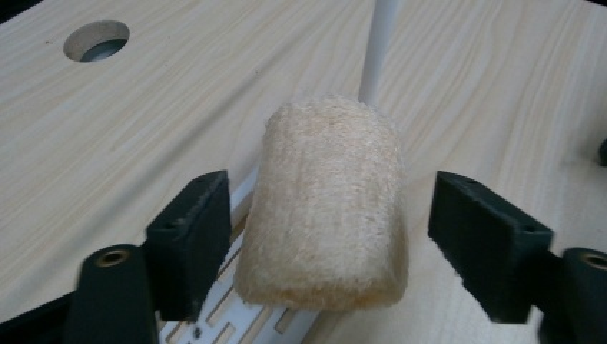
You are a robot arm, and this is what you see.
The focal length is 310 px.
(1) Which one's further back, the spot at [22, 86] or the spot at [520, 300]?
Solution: spot at [22, 86]
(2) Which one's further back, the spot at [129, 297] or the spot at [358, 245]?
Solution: spot at [358, 245]
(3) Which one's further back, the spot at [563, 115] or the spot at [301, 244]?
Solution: spot at [563, 115]
